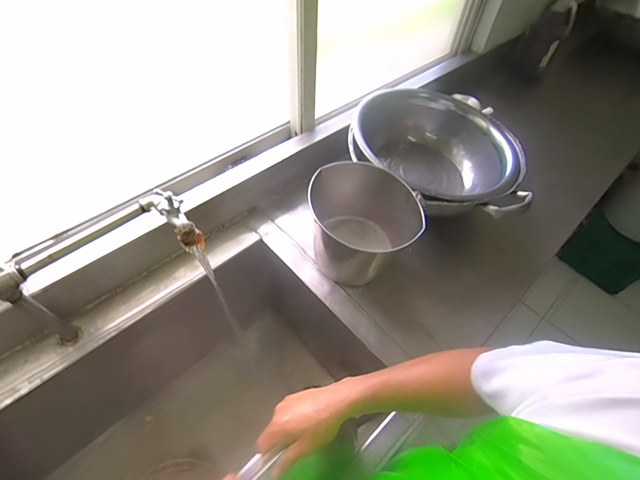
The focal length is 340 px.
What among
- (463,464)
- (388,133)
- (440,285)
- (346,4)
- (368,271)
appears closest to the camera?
(463,464)

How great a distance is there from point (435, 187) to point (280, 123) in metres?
0.467

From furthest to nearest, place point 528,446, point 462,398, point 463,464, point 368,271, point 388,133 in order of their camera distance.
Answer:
point 388,133 → point 368,271 → point 462,398 → point 463,464 → point 528,446

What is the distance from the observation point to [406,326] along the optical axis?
2.307 ft

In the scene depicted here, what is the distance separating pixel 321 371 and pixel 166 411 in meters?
0.434

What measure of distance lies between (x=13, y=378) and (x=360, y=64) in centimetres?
153.8

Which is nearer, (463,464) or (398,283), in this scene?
(463,464)

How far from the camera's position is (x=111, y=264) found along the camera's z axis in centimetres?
71.1

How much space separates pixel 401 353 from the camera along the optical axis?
0.676 metres

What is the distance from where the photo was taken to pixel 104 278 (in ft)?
2.320

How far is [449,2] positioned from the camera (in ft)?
3.580

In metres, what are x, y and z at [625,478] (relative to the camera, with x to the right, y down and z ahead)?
(0.168, 0.131, 0.185)

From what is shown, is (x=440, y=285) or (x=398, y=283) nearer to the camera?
(x=398, y=283)

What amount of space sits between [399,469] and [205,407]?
74.4 centimetres

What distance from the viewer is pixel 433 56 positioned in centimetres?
123.4

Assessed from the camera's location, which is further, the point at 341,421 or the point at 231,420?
the point at 231,420

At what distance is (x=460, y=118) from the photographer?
3.037ft

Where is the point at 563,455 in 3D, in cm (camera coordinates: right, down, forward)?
(15.3, 13.6, 21.2)

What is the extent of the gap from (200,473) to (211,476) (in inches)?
1.06

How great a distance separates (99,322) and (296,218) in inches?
18.64

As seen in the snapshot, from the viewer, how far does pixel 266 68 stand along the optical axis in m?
0.887

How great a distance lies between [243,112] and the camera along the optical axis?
97.4 centimetres

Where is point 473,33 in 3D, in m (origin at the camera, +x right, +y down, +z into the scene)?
(0.540, -0.725, 1.186)
